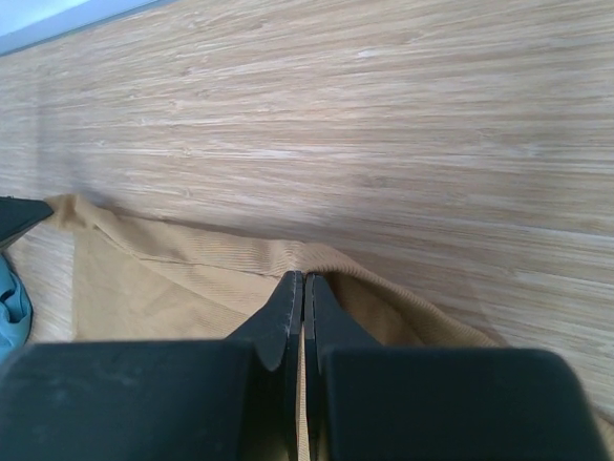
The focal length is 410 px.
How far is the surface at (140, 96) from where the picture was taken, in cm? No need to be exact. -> Approximately 33 centimetres.
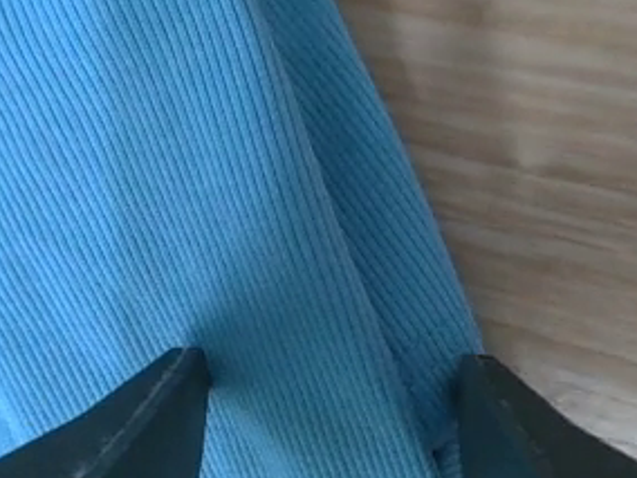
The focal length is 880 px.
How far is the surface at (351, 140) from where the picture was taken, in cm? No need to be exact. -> Approximately 15 centimetres.
